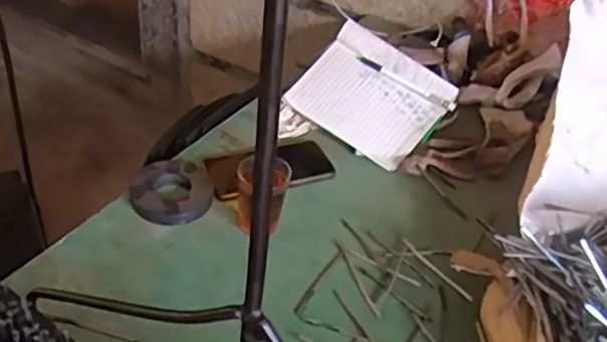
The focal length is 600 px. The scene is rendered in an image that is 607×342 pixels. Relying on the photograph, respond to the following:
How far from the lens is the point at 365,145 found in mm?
859

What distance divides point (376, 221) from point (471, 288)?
136mm

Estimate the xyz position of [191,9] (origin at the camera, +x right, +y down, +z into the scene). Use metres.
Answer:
(-0.274, -0.395, 1.479)

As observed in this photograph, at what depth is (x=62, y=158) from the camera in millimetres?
1657

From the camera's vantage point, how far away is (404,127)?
86.1cm

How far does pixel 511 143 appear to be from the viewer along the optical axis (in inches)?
33.77

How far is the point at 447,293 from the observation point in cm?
66.5

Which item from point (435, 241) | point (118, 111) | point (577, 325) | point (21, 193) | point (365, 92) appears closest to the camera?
point (577, 325)

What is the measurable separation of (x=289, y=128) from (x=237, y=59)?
26.90 inches

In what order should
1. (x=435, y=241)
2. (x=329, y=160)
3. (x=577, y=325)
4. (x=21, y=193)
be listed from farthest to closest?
(x=21, y=193)
(x=329, y=160)
(x=435, y=241)
(x=577, y=325)

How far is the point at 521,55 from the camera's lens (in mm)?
1008

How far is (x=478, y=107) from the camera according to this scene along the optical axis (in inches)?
38.04

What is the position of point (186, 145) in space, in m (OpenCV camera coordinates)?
(-0.159, -0.035, 0.819)

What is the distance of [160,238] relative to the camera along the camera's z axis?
2.220ft

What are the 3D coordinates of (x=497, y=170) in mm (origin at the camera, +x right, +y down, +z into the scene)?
(270, -1, 838)

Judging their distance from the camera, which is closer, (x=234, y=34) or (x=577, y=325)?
(x=577, y=325)

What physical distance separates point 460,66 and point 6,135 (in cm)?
121.2

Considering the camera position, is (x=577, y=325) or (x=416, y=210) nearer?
(x=577, y=325)

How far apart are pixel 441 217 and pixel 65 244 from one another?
0.448 meters

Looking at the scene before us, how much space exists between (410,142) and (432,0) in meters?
0.406

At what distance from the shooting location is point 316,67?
910mm

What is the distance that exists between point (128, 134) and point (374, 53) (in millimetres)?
979

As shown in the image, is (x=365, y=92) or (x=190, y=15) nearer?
(x=365, y=92)
